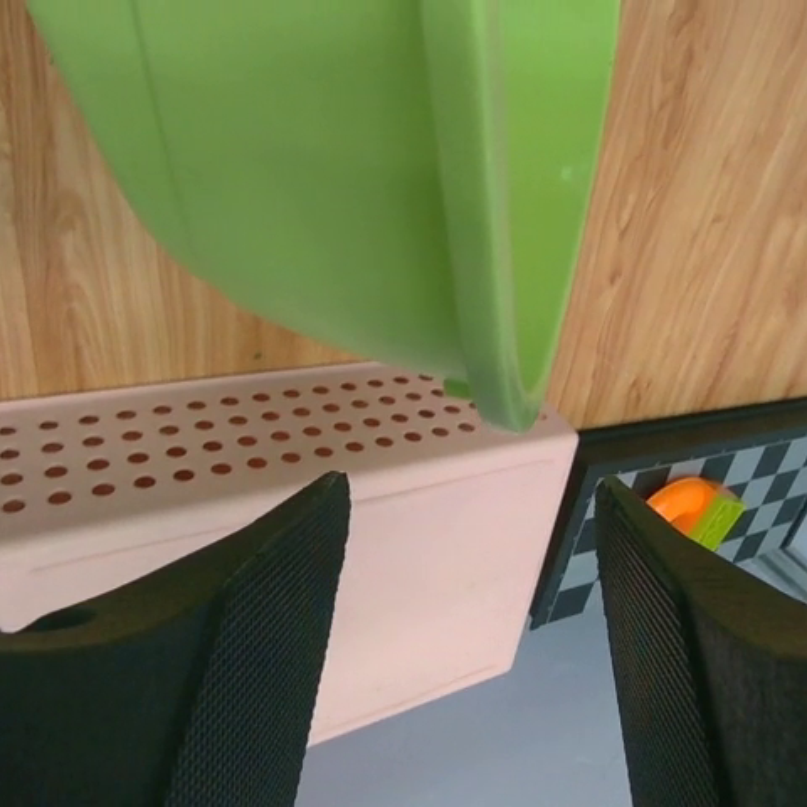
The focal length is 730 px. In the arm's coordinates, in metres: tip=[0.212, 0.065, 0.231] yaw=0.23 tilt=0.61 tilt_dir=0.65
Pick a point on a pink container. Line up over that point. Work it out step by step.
Pink container: at (96, 483)
Spot straight below the gripper: (200, 185)
Error right in the picture ≈ -0.074 m
Error up in the picture ≈ -0.088 m
Picture right, in the arm's axes = (cos(yaw), sin(yaw)) = (cos(0.23), sin(0.23)) = (0.974, 0.228)
Picture up, in the arm's axes = (-sin(yaw), cos(yaw)) = (-0.228, 0.974)
Move = error right * picture right + error up * picture up = -0.074 * (0.974, 0.228) + (-0.088) * (-0.228, 0.974) = (-0.052, -0.103) m
Goal = tip + move = (0.212, 0.065) + (-0.052, -0.103) = (0.160, -0.038) m
Length of the move = sqrt((-0.052)^2 + (-0.103)^2) = 0.115 m
Lined up before moving (within 0.02 m)? 0.115 >= 0.02, so no
